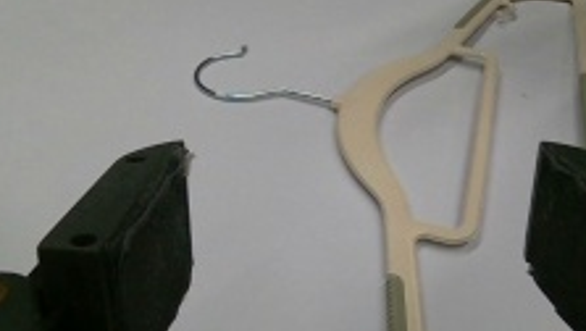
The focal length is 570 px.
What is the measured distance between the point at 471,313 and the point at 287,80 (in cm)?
16.2

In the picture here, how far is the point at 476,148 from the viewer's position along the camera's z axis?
0.263m

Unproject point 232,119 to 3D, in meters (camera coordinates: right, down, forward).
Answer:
(-0.028, -0.022, 0.274)

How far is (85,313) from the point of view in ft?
0.236

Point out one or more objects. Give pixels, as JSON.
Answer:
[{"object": "hanger", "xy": [400, 116]}]

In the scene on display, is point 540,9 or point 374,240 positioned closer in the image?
point 374,240

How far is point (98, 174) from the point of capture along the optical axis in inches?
9.38

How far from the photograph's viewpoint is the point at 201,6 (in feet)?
1.214

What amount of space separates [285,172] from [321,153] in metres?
0.021

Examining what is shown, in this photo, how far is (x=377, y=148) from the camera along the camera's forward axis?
0.851 feet

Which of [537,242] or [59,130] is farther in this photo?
[59,130]

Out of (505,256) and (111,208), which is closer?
(111,208)

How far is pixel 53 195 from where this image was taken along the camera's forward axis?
0.228 metres

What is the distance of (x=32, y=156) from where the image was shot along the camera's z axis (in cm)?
24.7

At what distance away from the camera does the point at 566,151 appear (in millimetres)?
96

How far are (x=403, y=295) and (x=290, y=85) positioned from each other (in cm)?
14.3

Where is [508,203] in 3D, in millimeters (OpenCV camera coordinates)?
(91, 16, 235)
